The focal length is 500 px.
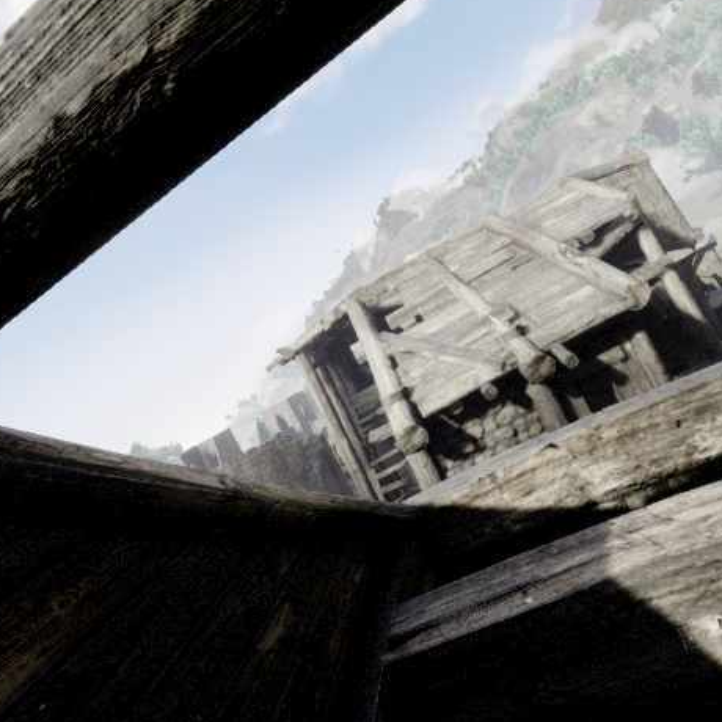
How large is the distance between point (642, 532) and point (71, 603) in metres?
3.13

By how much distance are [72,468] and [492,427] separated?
8.32 m

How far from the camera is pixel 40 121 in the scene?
1.04 m

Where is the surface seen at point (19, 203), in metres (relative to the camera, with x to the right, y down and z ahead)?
(-0.77, -0.36, 1.14)

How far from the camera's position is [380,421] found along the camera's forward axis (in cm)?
1801

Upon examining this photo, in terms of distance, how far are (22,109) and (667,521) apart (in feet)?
12.3

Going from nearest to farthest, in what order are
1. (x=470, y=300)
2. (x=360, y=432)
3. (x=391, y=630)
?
(x=391, y=630)
(x=470, y=300)
(x=360, y=432)

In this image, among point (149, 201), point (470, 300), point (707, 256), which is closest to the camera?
point (149, 201)

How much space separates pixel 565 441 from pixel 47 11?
17.7ft

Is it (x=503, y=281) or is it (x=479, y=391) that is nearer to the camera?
(x=479, y=391)

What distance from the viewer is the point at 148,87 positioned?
1.01 m

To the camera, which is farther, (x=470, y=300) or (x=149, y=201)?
(x=470, y=300)

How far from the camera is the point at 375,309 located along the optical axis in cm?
1889

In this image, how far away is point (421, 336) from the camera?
11.2 m

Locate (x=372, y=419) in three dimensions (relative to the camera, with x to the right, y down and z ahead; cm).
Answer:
(49, 220, 1926)

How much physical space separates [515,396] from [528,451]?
13.8ft

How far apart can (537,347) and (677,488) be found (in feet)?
12.8

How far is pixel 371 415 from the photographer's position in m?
18.5

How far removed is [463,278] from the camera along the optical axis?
40.3 feet

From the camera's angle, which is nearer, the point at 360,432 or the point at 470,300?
the point at 470,300

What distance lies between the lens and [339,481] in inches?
1359

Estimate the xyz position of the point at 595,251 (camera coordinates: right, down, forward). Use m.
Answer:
(5.60, -2.60, 11.61)

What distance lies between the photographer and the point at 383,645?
356 centimetres
